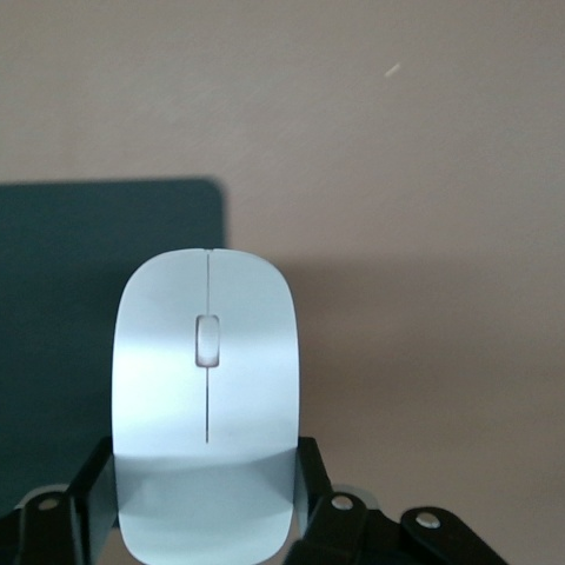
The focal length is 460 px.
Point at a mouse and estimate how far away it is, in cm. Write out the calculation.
Location: (206, 365)
Edges: (112, 406), (298, 406)
Apparent size = 298 - 112 = 186 px
True size ≈ 5.4 cm
Depth = focal length · true size / apparent size = 460 · 5.4 / 186 = 13.4 cm
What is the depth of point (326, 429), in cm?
27.5
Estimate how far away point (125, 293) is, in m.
0.135
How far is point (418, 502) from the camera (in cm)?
28.6
